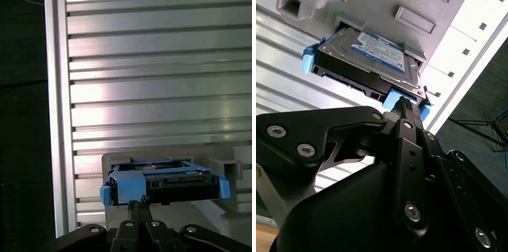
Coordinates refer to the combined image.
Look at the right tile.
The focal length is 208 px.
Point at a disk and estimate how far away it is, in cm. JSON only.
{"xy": [376, 55], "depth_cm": 21.3}
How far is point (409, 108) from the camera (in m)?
0.147
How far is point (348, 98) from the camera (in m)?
0.357
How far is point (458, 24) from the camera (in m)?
0.293
